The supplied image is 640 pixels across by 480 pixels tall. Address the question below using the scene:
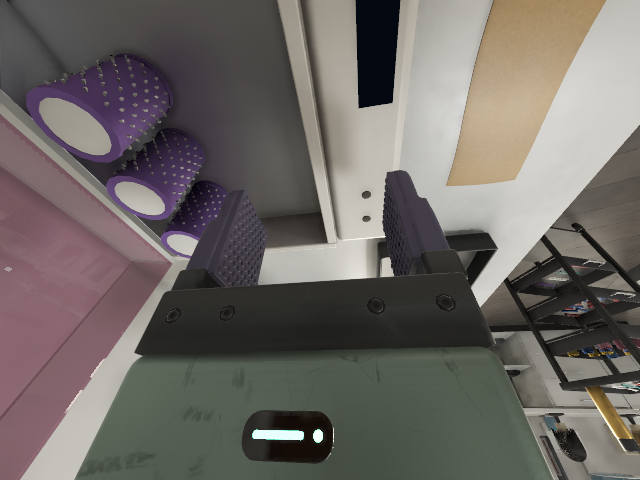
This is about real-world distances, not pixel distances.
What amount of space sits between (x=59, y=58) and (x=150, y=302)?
1.060 ft

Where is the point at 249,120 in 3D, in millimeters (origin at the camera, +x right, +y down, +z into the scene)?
(-51, -87, 165)

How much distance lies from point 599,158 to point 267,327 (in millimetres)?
303

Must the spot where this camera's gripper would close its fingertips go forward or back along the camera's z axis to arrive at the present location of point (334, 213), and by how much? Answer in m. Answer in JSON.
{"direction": "forward", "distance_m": 0.057}

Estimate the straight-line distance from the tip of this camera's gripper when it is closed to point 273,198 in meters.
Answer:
0.103

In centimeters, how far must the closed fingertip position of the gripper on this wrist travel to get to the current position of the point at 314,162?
3.3

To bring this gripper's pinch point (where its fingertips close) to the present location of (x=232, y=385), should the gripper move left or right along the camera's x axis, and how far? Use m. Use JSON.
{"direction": "left", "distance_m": 0.020}

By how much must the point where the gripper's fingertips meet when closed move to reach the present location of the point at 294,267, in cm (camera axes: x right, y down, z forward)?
(-3.7, 5.9, 20.6)

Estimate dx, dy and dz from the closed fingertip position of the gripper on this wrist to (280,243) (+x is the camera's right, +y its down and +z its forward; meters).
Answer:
(-0.037, 0.022, 0.084)

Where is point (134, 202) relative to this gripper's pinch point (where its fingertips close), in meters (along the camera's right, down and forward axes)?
(-0.119, -0.006, 0.016)

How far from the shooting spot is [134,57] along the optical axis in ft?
0.444

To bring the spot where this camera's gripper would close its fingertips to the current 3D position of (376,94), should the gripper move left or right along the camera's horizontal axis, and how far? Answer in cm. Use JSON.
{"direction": "right", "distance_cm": 3.0}

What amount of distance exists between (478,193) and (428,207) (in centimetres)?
18.1

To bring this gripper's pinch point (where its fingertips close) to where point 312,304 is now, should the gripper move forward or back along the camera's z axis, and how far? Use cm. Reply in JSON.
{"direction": "back", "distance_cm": 6.5}

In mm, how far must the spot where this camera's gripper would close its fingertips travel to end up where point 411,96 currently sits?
112

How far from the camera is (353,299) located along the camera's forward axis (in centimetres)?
6.4

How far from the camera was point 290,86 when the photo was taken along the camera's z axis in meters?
0.148

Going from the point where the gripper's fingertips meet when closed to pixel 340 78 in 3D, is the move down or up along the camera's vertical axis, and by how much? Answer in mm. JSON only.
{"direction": "up", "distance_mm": 62}

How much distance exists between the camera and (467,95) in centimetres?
16.1

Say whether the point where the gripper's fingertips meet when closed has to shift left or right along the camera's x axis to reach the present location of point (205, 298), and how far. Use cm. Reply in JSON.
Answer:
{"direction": "left", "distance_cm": 3.5}
